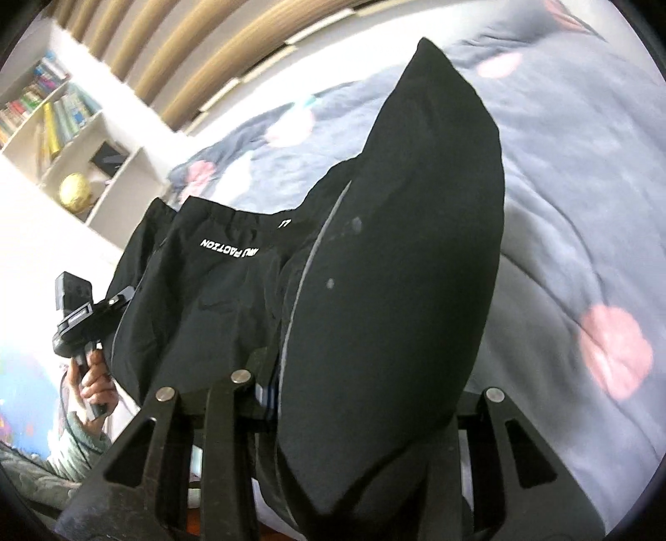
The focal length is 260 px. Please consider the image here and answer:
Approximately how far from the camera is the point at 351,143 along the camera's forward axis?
0.57 metres

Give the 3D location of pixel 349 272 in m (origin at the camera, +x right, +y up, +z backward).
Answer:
(0.005, -0.002, -0.074)

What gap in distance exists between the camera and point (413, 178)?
0.08m

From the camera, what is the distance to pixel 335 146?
60.2 centimetres

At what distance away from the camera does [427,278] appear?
0.226 feet

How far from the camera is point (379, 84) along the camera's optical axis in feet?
1.93

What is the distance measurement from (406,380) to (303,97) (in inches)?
38.50

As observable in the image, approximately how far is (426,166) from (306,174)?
574 millimetres

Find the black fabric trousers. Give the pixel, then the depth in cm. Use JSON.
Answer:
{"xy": [396, 249], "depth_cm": 7.2}

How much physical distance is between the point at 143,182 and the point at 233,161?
68.5 cm

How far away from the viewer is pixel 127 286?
0.894 ft

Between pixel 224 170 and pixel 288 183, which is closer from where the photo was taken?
pixel 288 183

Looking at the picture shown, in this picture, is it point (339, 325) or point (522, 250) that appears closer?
point (339, 325)

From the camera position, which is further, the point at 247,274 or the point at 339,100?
the point at 339,100

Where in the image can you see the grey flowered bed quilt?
(561,207)

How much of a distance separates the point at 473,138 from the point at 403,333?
8.3 cm

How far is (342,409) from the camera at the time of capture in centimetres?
6.2

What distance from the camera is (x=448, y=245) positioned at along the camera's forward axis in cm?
7.1

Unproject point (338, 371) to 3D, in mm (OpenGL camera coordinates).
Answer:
(2, -28, -66)
